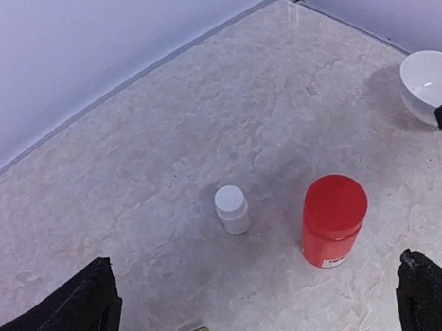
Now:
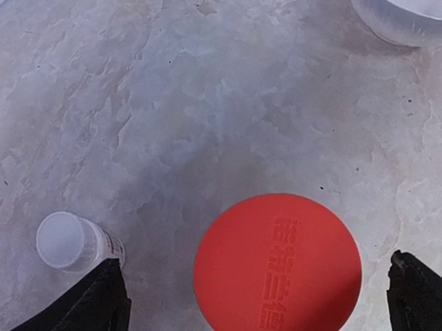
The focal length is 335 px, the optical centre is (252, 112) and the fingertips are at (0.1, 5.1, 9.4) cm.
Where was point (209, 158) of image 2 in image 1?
[306, 178]
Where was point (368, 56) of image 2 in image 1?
[409, 130]
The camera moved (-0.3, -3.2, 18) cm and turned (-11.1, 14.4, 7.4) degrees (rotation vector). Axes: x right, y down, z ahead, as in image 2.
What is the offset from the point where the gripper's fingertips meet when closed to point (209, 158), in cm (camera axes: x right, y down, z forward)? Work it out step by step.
Same point in image 1: (306, 178)
Lens distortion: small
Without the rotation = (306, 178) rotated by (11.1, -14.4, -7.4) degrees = (225, 110)
Disparity in y = 110 - 158 = -48 px
Pixels from centre = 110 - 112 = -2 px
Depth = (focal length · move down - pixels from centre · move ahead) / disparity = (335 · (-3.2) - (-2) · 18) / (-48) = (-1072 - (-36)) / (-48) = -1036 / (-48) = 21.6 cm
Right of the camera = (x - centre x) · depth / focal length = (209 - 252) · 21.6 / 335 = -2.8 cm
Down from the camera = (y - centre y) · depth / focal length = (158 - 112) · 21.6 / 335 = 3.0 cm
Offset = (right, down, depth) - fingertips = (-2.8, 3.0, 21.6) - (0.1, 5.1, 9.4) = (-2.9, -2.1, 12.2) cm
Between the fingers? no
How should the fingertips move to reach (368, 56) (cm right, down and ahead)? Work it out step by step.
Same point in image 1: (409, 130)
Lens distortion: too large to triangulate
Estimated depth ≈ 27.3 cm
Right of the camera ≈ 9.9 cm
Down from the camera ≈ -4.8 cm
Offset = (right, down, depth) - fingertips = (9.9, -4.8, 27.3) - (0.1, 5.1, 9.4) = (9.8, -9.9, 17.9) cm
Between the fingers? no
